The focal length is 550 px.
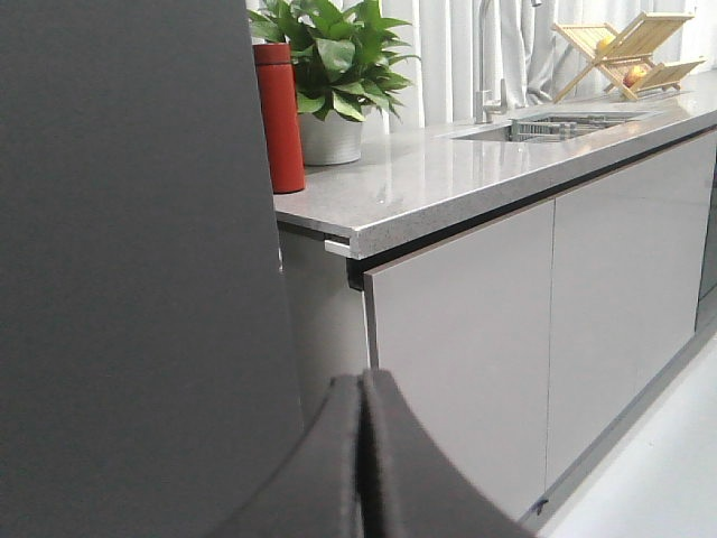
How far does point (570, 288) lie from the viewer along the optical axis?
1119 mm

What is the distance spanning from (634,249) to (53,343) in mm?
1259

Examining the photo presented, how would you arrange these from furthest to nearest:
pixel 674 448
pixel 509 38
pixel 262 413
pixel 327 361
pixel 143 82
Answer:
pixel 509 38 > pixel 674 448 > pixel 327 361 > pixel 262 413 > pixel 143 82

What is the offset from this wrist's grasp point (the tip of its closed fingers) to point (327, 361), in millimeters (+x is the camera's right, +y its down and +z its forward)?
(-55, 128, 723)

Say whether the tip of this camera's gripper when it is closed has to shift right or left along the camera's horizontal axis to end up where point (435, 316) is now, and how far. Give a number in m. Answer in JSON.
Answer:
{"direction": "right", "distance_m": 0.109}

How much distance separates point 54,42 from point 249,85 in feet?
0.54

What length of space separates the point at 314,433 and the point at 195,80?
45.1 cm

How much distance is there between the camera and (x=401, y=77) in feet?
3.80

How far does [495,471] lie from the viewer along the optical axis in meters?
1.03

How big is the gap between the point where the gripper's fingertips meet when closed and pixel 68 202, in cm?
39.3

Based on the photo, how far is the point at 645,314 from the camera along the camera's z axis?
1449 mm

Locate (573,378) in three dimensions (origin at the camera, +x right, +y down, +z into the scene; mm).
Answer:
(457, 262, 1199)

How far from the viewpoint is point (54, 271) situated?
1.416 feet

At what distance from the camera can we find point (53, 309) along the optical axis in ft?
1.43

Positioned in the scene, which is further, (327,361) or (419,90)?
(419,90)

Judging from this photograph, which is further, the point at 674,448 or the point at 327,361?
the point at 674,448

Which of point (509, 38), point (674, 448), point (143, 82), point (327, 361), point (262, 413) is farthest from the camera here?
point (509, 38)

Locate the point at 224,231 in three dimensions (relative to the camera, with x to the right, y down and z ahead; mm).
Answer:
(-133, -25, 529)

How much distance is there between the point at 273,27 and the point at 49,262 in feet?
2.56

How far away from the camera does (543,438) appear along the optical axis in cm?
115.5

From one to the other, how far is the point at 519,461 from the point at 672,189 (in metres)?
0.83

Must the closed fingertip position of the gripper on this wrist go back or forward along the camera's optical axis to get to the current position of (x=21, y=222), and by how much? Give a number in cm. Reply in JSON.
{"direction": "forward", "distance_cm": 29.2}

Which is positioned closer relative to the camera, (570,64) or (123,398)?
(123,398)

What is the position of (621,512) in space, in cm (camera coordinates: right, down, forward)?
(56.7, 55.9, 121.3)

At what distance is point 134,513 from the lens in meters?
0.52

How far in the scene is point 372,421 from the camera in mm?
91

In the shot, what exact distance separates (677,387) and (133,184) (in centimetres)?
171.4
